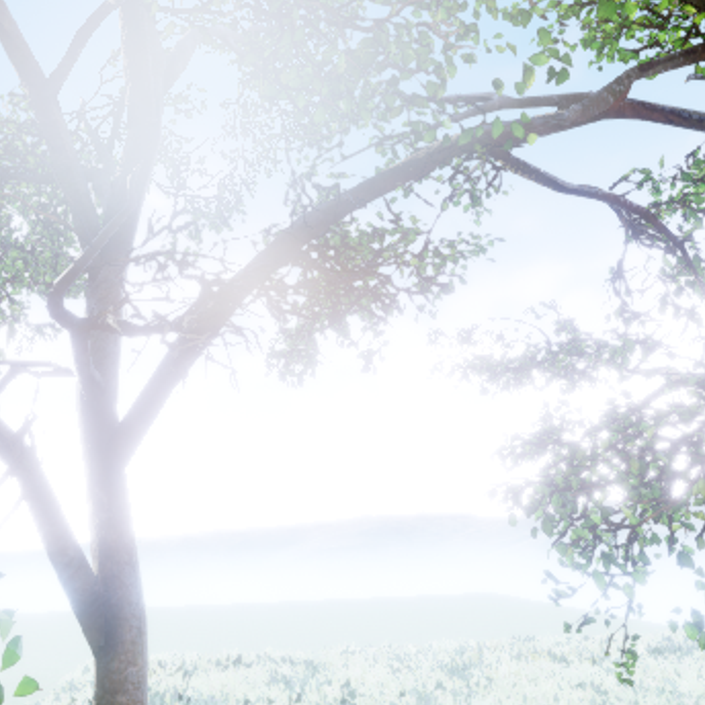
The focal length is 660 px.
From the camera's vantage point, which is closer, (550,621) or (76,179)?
(76,179)

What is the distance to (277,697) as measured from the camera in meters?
26.3

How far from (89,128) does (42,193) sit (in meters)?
1.42

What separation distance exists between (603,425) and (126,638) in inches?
234

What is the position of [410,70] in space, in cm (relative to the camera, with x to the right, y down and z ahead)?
(41, -204, 456)

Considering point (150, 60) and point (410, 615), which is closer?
point (150, 60)

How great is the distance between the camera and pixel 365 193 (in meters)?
5.90

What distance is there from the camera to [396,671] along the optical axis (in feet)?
108

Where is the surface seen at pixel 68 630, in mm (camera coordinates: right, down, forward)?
(-23663, 22205, 55337)

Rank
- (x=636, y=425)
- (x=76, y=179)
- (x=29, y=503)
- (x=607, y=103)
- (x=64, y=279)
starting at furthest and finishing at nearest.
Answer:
(x=636, y=425) > (x=76, y=179) > (x=29, y=503) > (x=607, y=103) > (x=64, y=279)

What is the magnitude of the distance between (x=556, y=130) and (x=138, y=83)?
4196mm

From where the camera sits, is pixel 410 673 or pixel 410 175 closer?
pixel 410 175

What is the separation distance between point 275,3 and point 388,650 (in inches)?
1489

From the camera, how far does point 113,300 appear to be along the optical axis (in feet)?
22.7

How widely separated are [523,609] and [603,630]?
1398 cm

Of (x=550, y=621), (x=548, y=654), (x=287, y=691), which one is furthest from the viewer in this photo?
(x=550, y=621)

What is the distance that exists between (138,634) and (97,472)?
1488 millimetres

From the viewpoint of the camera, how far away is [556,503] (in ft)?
23.4

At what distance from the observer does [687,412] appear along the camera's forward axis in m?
8.52

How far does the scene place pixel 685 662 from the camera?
33687 millimetres

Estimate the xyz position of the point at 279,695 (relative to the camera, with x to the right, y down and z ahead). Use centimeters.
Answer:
(-301, 1202, 2632)

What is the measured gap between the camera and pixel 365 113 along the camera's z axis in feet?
15.8

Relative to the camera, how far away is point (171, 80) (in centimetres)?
729
